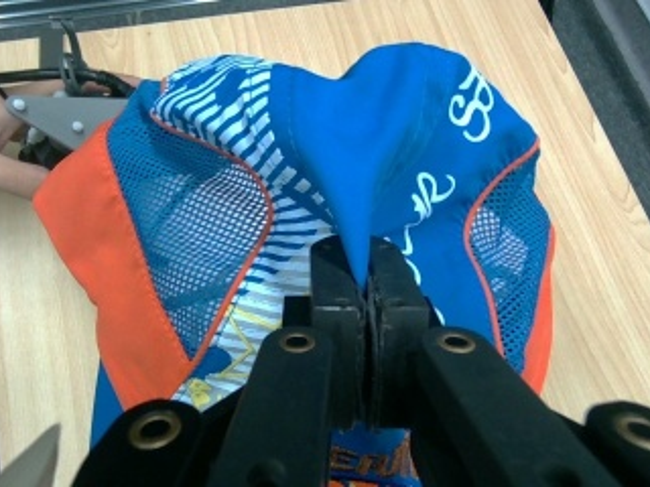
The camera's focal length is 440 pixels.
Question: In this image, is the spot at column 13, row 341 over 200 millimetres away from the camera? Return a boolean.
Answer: True

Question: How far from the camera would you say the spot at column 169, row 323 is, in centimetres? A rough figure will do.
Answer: 14 centimetres.

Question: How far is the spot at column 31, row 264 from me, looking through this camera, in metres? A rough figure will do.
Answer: 0.35 metres.

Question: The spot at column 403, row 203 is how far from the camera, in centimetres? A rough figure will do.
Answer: 13 centimetres.

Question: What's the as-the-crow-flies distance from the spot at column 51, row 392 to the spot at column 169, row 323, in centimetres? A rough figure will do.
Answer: 25 centimetres.

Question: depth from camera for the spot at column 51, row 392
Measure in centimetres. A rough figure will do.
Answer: 32 centimetres.

